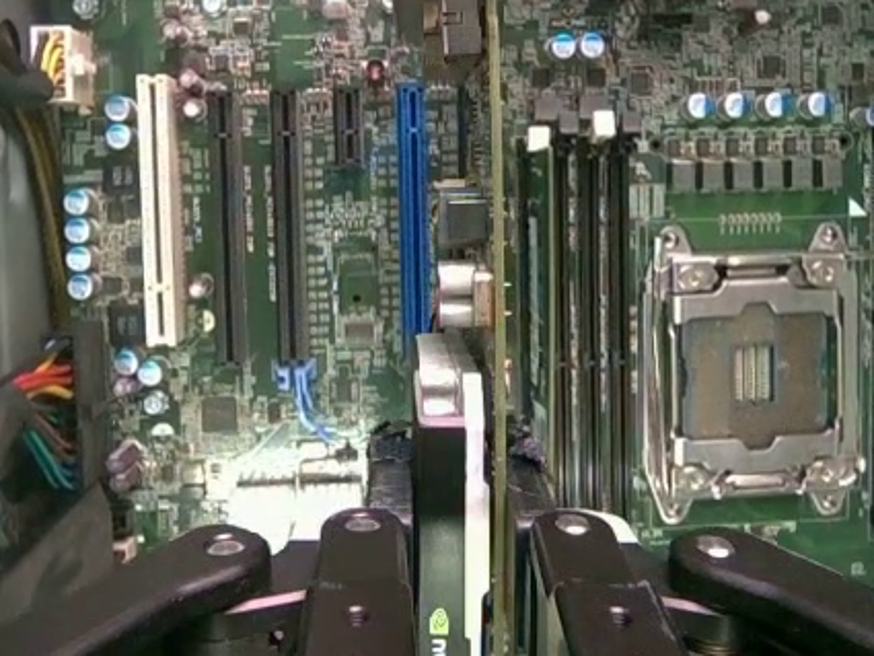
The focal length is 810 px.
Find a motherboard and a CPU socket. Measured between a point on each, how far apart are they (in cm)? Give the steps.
Motherboard: at (741, 151), depth ≈ 27.5 cm
CPU socket: at (751, 332), depth ≈ 27.6 cm
Gap in the image plane ≈ 6.2 cm
Depth gap = 27.6 − 27.5 = 0.1 cm
Total distance = √(gap in the image plane² + depth gap²) = √(6.2² + 0.1²) = 6.2 cm
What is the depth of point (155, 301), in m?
0.256
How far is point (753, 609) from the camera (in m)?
0.091
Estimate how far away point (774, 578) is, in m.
0.091
